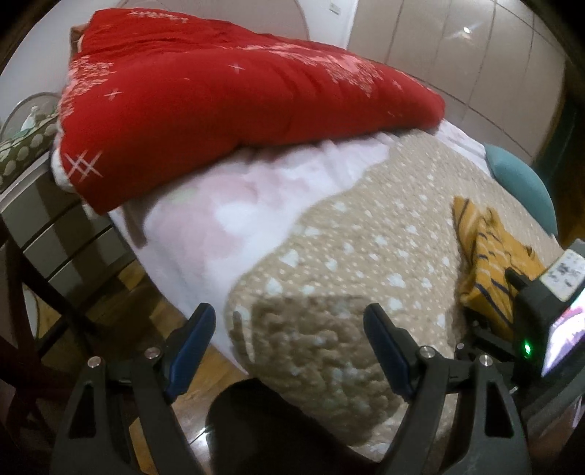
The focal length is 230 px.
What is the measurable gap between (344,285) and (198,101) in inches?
8.56

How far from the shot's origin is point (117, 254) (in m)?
0.610

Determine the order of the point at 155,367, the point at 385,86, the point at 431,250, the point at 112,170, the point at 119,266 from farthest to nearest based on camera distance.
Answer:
the point at 119,266
the point at 385,86
the point at 431,250
the point at 112,170
the point at 155,367

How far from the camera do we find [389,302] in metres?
0.170

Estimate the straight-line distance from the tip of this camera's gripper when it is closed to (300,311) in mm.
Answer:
34

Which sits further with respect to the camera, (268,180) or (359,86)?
(359,86)

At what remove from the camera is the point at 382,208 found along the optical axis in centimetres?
25.9

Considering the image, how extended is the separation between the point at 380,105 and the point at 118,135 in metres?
0.439

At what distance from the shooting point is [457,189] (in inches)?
14.39

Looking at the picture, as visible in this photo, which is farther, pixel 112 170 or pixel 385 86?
pixel 385 86

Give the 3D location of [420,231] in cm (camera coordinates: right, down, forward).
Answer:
(16.3, -1.5, 24.9)

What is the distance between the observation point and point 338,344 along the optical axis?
149 mm

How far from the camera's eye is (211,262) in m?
0.183

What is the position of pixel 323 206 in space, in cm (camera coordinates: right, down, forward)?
(3.6, -4.0, 23.9)

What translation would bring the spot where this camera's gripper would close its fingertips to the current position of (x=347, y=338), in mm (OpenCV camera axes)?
(42, 35, 20)

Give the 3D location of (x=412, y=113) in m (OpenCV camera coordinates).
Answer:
(0.317, -0.340, 0.452)

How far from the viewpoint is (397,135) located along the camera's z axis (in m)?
0.463

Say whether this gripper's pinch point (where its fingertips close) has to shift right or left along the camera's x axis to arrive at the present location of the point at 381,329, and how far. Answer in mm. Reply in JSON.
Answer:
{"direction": "right", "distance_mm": 41}

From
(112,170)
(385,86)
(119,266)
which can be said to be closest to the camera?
(112,170)

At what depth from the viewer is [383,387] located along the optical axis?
0.436 feet

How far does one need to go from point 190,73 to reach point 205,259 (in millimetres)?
192

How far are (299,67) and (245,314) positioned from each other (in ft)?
1.063

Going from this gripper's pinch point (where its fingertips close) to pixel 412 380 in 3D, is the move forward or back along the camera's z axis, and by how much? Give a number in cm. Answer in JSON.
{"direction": "back", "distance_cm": 7.1}

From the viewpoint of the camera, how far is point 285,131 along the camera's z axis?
0.280 meters

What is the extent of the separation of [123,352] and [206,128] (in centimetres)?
71.1

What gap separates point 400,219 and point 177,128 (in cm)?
27.1

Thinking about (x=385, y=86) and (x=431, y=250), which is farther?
(x=385, y=86)
